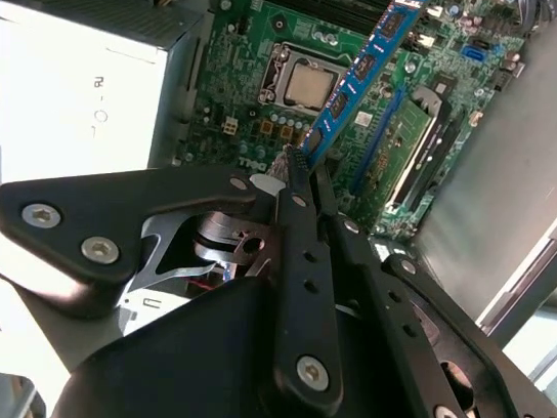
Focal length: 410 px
Can you tell how far the point at (493, 370) is from the camera?
A) 0.042 metres
B) 0.019 metres
C) 0.092 metres
D) 0.202 metres
C) 0.092 metres
Which is nearer in depth, the point at (428, 394) or the point at (548, 157)?
A) the point at (548, 157)
B) the point at (428, 394)
B) the point at (428, 394)
I need to know which is nearer the camera, the point at (103, 17) or the point at (122, 223).
A) the point at (122, 223)
B) the point at (103, 17)
A) the point at (122, 223)
What is the distance between the camera and the point at (410, 309)?
A) 0.095 metres
B) 0.163 metres
A) 0.095 metres
Quick one: depth of the point at (50, 223)?
A) 0.157 metres
B) 0.076 metres
C) 0.324 metres
B) 0.076 metres
Distance between the point at (493, 370) and the point at (428, 394) please
A) 0.008 metres
B) 0.058 metres
C) 0.030 metres
D) 0.016 metres
C) 0.030 metres
How far apart are the point at (103, 17) and the point at (548, 157) in real space, point to point?
A) 1.377 metres
B) 2.982 metres
C) 0.636 metres
D) 0.294 metres
D) 0.294 metres
